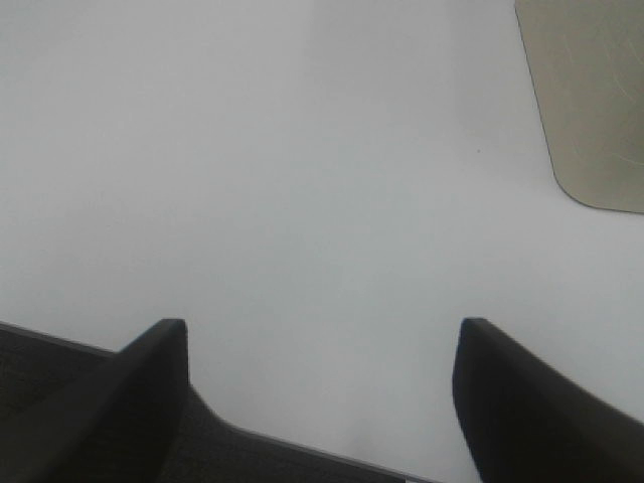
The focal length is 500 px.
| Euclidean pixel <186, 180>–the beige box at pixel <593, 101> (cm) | 32.3 |
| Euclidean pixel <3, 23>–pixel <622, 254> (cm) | 59.1 |
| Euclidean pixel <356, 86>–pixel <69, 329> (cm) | 31.8 |
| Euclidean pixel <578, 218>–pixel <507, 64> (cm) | 18.5 |
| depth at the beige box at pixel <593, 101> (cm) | 39.0 |
